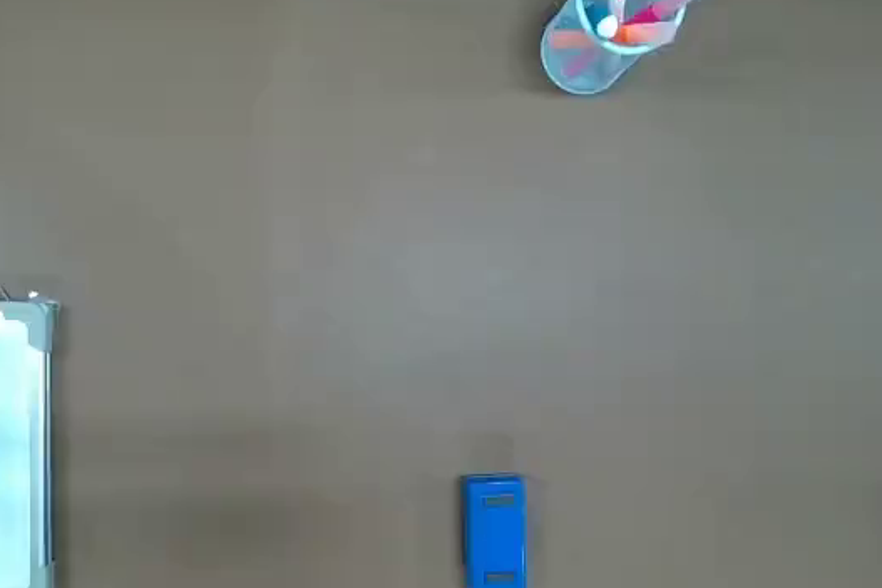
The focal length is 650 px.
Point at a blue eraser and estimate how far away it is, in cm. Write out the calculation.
Pixel: (496, 565)
Endpoints: (465, 534), (525, 533)
Size in the image = √((525 - 465)² + (534 - 533)²) = 60 px
Real size ≈ 5.6 cm
Depth = focal length × real size / size in the image = 650 × 5.6 / 60 = 60.7 cm
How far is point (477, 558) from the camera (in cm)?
59.9
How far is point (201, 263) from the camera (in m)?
0.615
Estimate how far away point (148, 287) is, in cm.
61.6
